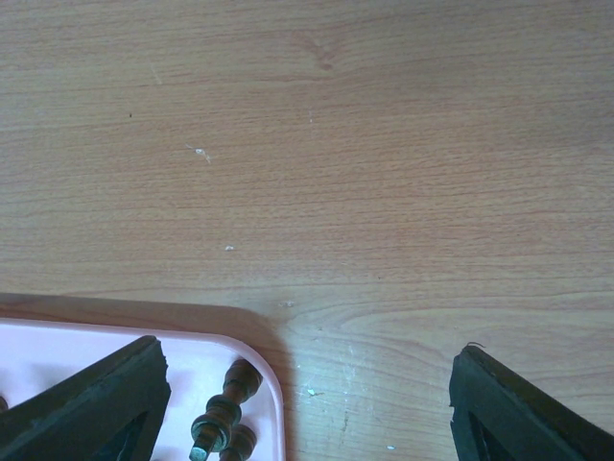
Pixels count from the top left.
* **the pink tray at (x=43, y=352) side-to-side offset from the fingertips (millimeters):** left 158
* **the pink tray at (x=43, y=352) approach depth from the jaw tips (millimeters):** 91
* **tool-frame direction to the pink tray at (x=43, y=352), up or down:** down
